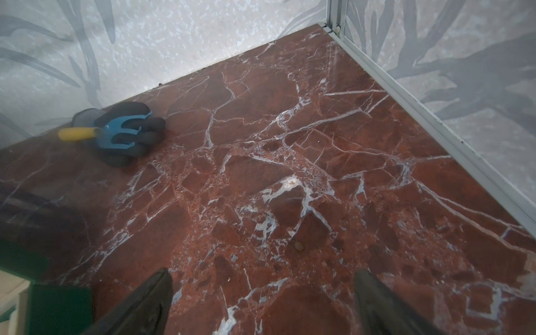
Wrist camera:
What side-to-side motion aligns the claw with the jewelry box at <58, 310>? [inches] left by 8
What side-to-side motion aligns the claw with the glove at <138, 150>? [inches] left by 8
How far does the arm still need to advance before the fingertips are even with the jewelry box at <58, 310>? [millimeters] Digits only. 46
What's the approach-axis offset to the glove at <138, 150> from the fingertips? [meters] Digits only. 0.22
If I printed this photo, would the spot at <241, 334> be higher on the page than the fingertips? no
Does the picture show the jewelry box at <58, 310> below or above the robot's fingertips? below
